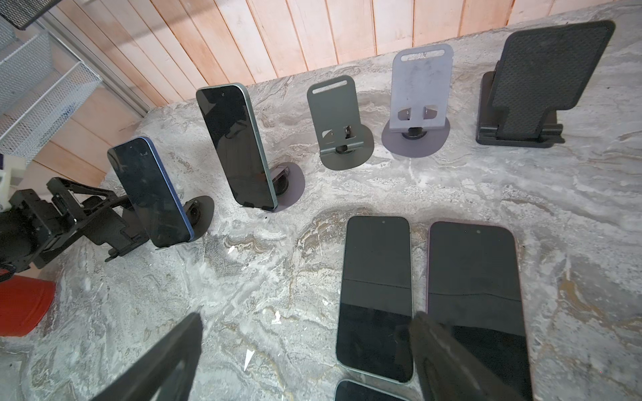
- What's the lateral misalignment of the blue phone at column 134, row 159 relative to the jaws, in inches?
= left: 9.3
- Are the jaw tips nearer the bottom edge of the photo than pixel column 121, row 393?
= no
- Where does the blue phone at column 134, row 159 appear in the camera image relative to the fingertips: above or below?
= above
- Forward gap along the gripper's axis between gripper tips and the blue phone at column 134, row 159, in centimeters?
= 22.9
